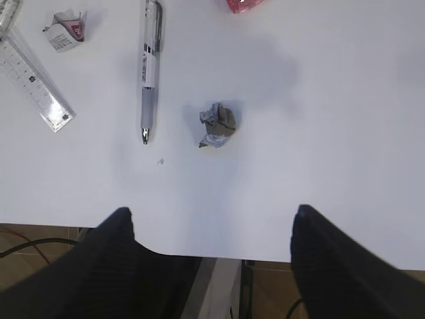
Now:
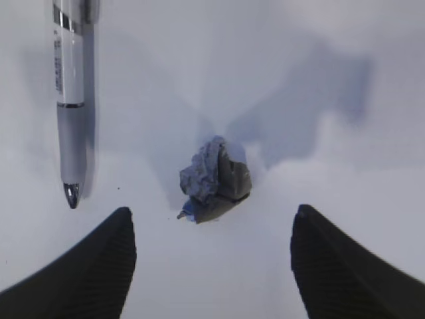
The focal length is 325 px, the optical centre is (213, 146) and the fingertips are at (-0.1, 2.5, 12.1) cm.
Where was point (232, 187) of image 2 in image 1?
[224, 118]
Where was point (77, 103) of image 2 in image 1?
[151, 87]
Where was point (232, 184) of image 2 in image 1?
[224, 117]
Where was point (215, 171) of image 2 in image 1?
[216, 113]
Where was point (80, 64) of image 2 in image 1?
[154, 68]
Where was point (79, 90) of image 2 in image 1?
[153, 79]
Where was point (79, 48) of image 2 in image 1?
[153, 62]
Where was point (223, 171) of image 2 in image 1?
[220, 113]
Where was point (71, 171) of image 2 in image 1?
[146, 121]
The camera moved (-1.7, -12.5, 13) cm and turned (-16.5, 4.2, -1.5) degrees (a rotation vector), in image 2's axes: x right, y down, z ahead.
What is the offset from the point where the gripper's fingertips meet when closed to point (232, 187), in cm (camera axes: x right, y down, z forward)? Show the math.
In image 1: (224, 118)
Lens distortion: small
Corrected for the turn = (224, 118) rotated by (16.5, -4.2, 1.5) degrees = (202, 18)
Shift in y = 18 - 187 = -169 px
Pixels from centre = 18 - 146 = -128 px
Depth = (focal length * move down - pixels from centre * move ahead) / shift = (325 * (-12.5) - (-128) * 13) / (-169) = (-4062.5 - (-1664)) / (-169) = -2398.5 / (-169) = 14.2 cm
Right of the camera = (x - centre x) * depth / focal length = (232 - 213) * 14.2 / 325 = 0.8 cm
Down from the camera = (y - centre y) * depth / focal length = (187 - 146) * 14.2 / 325 = 1.8 cm
From the fingertips = (right, down, depth) - fingertips = (0.8, 1.8, 14.2) - (-0.1, 2.5, 12.1) = (0.9, -0.7, 2.1) cm
Between the fingers? no
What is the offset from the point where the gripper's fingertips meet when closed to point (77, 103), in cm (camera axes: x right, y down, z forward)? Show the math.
In image 1: (151, 87)
Lens distortion: small
Corrected for the turn = (151, 87) rotated by (16.5, -4.2, 1.5) degrees = (121, -22)
Shift in y = -22 - 103 = -125 px
Pixels from centre = -22 - 146 = -168 px
Depth = (focal length * move down - pixels from centre * move ahead) / shift = (325 * (-12.5) - (-168) * 13) / (-125) = (-4062.5 - (-2184)) / (-125) = -1878.5 / (-125) = 15.0 cm
Right of the camera = (x - centre x) * depth / focal length = (77 - 213) * 15.0 / 325 = -6.3 cm
Down from the camera = (y - centre y) * depth / focal length = (103 - 146) * 15.0 / 325 = -2.0 cm
From the fingertips = (right, down, depth) - fingertips = (-6.3, -2.0, 15.0) - (-0.1, 2.5, 12.1) = (-6.2, -4.5, 2.9) cm
Between the fingers? no
